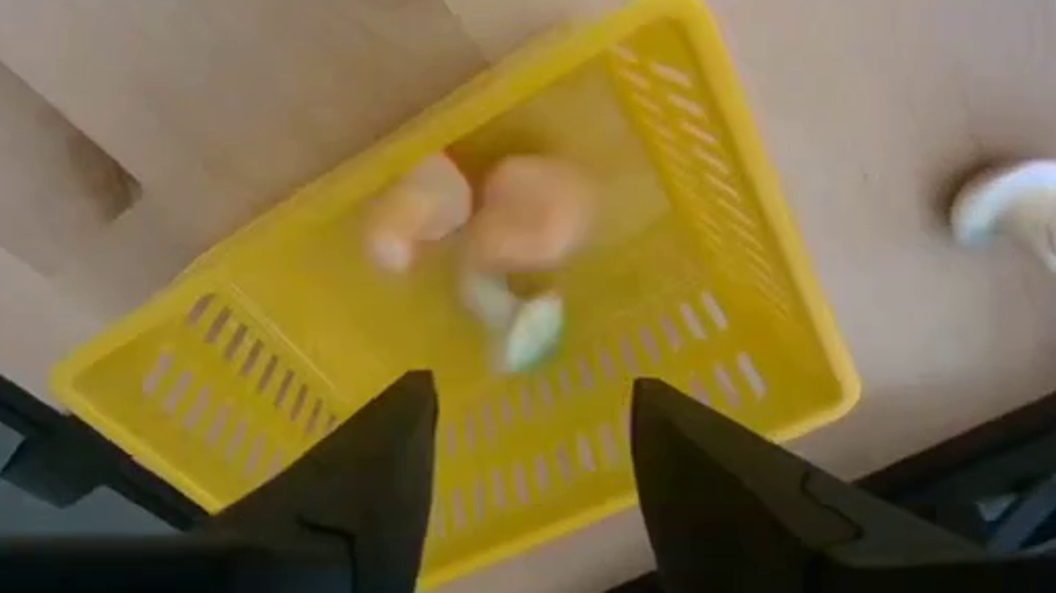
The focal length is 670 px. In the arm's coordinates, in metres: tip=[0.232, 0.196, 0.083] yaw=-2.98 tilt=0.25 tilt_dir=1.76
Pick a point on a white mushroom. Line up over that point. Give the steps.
White mushroom: pixel (1013, 199)
Where the gripper would land: (518, 173)
Offset right in the picture ≈ 0.132 m
Offset up in the picture ≈ -0.004 m
Picture right, in the arm's axes = (cos(yaw), sin(yaw)) = (cos(-2.98), sin(-2.98)) = (-0.987, -0.161)
Picture up, in the arm's axes = (-sin(yaw), cos(yaw)) = (0.161, -0.987)
Move = offset right * picture right + offset up * picture up = 0.132 * (-0.987, -0.161) + (-0.004) * (0.161, -0.987) = (-0.131, -0.017) m
New position = tip + move = (0.232, 0.196) + (-0.131, -0.017) = (0.101, 0.179) m
Distance to move = sqrt((-0.131)^2 + (-0.017)^2) = 0.132 m
Already lined up (within 0.02 m)? 0.132 >= 0.02, so no
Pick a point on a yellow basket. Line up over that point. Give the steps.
Yellow basket: pixel (282, 331)
Where the gripper would land: (518, 173)
Offset right in the picture ≈ -0.069 m
Offset up in the picture ≈ -0.050 m
Picture right, in the arm's axes = (cos(yaw), sin(yaw)) = (cos(-2.98), sin(-2.98)) = (-0.987, -0.161)
Picture up, in the arm's axes = (-sin(yaw), cos(yaw)) = (0.161, -0.987)
Move = offset right * picture right + offset up * picture up = -0.069 * (-0.987, -0.161) + (-0.050) * (0.161, -0.987) = (0.060, 0.060) m
New position = tip + move = (0.232, 0.196) + (0.060, 0.060) = (0.292, 0.256) m
Distance to move = sqrt(0.060^2 + 0.060^2) = 0.085 m
Already lined up (within 0.02 m)? 0.085 >= 0.02, so no
